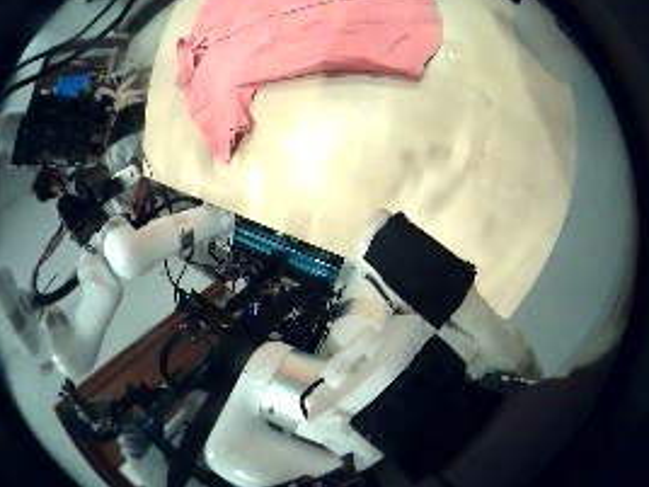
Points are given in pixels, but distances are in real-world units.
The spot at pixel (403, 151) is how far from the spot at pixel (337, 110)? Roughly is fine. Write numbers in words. One hundred twenty-seven millimetres
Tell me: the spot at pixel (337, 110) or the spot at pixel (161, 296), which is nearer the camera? The spot at pixel (337, 110)
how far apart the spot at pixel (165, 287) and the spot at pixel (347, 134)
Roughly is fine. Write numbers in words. Two thousand sixty-four millimetres
